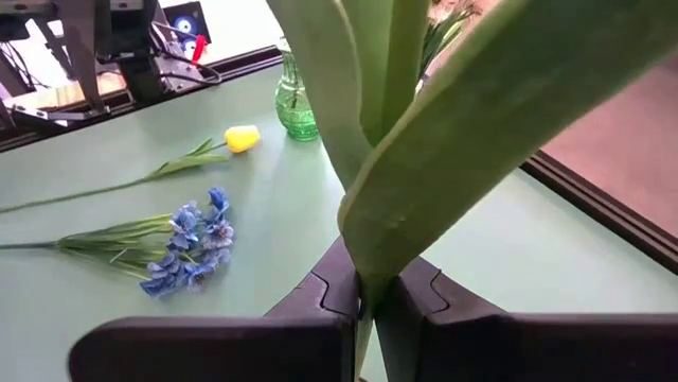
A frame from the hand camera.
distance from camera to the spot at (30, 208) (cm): 41.6
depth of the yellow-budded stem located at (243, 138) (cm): 46.4
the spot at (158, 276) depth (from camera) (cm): 33.2
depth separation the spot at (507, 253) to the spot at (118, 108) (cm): 16.9
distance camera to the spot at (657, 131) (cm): 168.0
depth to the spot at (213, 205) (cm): 41.3
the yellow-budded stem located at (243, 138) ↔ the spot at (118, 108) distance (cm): 23.6
